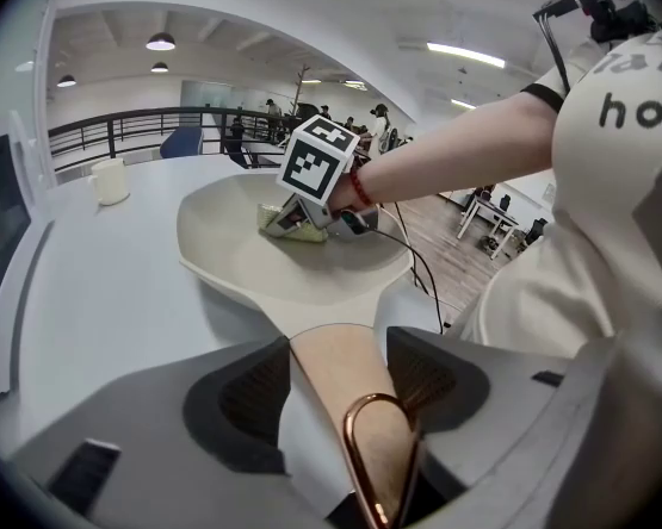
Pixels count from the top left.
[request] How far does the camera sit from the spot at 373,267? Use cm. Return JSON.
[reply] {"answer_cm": 25.8}
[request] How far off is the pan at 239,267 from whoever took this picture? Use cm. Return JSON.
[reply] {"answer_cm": 24.4}
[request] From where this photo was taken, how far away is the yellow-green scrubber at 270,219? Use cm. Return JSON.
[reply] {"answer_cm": 27.9}
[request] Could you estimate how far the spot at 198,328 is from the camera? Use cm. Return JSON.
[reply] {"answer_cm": 17.1}
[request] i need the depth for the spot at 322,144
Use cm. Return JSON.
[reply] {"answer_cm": 15.0}
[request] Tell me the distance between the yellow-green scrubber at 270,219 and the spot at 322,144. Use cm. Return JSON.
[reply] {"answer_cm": 16.4}
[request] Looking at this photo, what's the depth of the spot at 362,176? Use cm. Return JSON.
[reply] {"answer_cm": 19.7}
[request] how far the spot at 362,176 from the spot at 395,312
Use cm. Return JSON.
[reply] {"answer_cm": 20.1}
